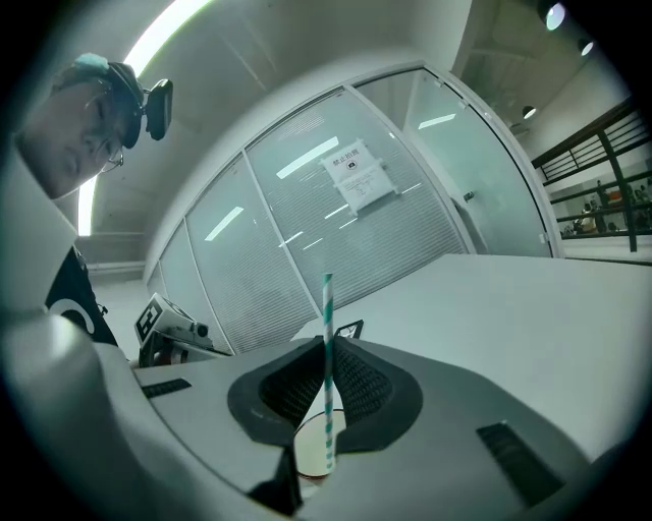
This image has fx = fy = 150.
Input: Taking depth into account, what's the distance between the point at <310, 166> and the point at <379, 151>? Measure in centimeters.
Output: I'd say 50.9 cm.
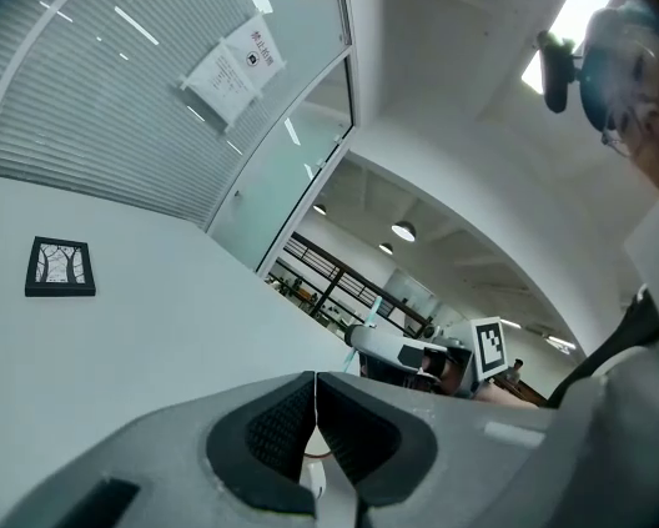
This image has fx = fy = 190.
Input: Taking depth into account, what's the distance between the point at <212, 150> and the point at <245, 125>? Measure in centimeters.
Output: I'd say 22.5 cm.
